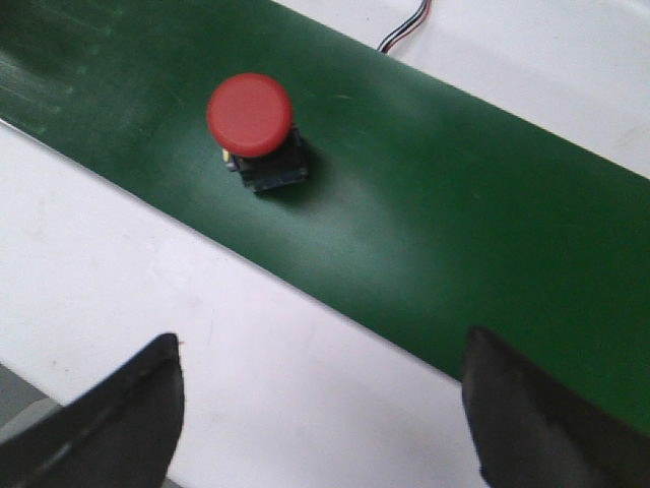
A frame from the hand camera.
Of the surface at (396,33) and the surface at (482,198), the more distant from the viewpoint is the surface at (396,33).
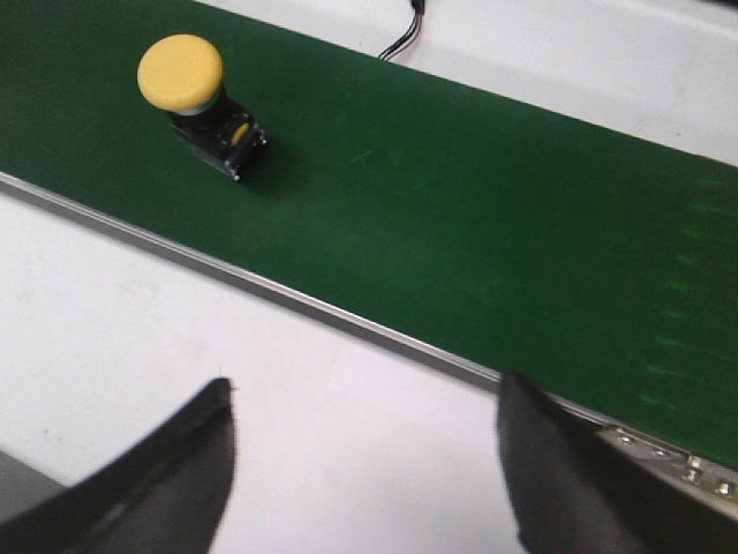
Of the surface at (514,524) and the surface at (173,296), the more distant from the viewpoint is the surface at (173,296).
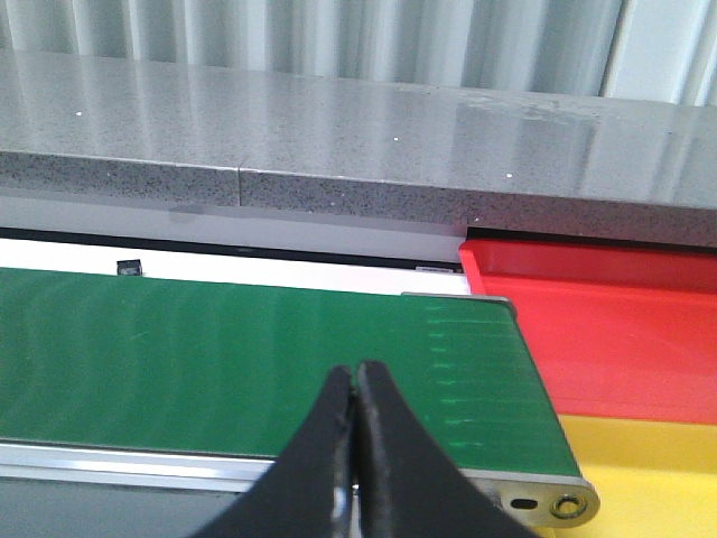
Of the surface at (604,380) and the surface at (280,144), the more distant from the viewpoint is the surface at (280,144).
